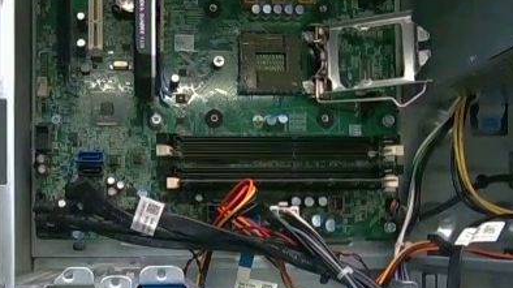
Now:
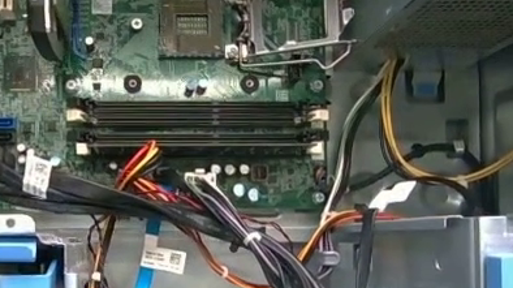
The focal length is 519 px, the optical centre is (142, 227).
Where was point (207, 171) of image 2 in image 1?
[289, 204]
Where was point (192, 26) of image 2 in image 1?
[270, 63]
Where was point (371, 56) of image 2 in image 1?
[442, 92]
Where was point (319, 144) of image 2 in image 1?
[396, 178]
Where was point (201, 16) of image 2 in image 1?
[279, 53]
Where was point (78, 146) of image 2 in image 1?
[169, 181]
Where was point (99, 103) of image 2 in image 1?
[184, 138]
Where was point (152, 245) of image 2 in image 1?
[245, 277]
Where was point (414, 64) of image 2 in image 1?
[480, 99]
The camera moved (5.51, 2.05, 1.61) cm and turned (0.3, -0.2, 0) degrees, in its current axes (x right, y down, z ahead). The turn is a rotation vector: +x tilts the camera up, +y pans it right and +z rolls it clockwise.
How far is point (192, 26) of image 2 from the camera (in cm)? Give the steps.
Same point in image 1: (270, 63)
Lens distortion: small
With the camera's turn undone = (270, 63) rotated by (-0.3, 0.2, 0) degrees = (272, 66)
Shift in x = 272 - 192 = 80 px
Pixels from centre = 272 - 142 = 130 px
Depth = (focal length × move right - pixels from centre × move ahead) / shift = (519 × 5.51 - 130 × 1.61) / 80 = (2859.69 - 209.3) / 80 = 2650.39 / 80 = 33.1 cm
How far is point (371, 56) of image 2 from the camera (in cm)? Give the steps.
Same point in image 1: (442, 92)
Lens distortion: small
With the camera's turn undone = (442, 92) rotated by (-0.3, 0.2, 0) degrees = (444, 95)
Shift in x = 444 - 371 = 73 px
Pixels from centre = 444 - 142 = 302 px
Depth = (focal length × move right - pixels from centre × move ahead) / shift = (519 × 5.51 - 302 × 1.61) / 73 = (2859.69 - 486.22) / 73 = 2373.47 / 73 = 32.5 cm
